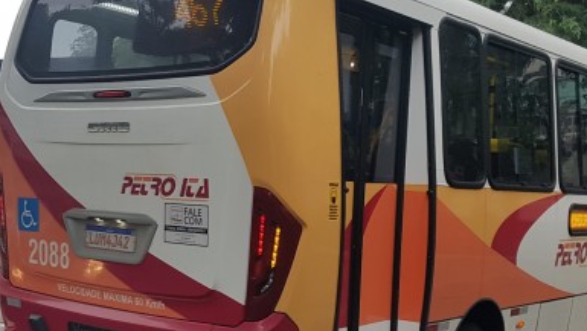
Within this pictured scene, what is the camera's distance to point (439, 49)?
5.41m

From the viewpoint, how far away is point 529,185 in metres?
6.47

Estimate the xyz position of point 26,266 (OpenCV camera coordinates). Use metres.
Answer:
(-1.76, 0.66, 5.35)

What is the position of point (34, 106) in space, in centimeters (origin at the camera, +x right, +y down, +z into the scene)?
(-170, -39, 537)

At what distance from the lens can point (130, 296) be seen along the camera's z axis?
15.6ft

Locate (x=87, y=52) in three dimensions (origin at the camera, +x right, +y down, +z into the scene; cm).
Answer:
(-132, -72, 525)

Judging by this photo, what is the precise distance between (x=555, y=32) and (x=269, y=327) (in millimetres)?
11749

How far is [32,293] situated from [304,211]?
2126 millimetres

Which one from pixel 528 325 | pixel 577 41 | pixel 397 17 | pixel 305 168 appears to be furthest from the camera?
pixel 577 41

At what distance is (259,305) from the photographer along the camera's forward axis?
4241mm

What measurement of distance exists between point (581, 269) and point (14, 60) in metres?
5.02

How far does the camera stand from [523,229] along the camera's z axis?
635 centimetres

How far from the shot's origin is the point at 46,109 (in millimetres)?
5299

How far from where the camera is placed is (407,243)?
5.07 metres

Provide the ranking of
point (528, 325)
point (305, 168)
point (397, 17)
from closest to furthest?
point (305, 168), point (397, 17), point (528, 325)

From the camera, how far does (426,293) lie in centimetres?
521

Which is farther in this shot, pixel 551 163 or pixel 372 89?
pixel 551 163

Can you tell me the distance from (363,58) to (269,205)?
1.18 meters

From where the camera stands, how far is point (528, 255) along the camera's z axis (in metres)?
6.41

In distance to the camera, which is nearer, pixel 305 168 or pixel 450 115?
pixel 305 168

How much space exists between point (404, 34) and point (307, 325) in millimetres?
2005

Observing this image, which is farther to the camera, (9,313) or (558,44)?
(558,44)

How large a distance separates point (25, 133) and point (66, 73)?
0.49 metres
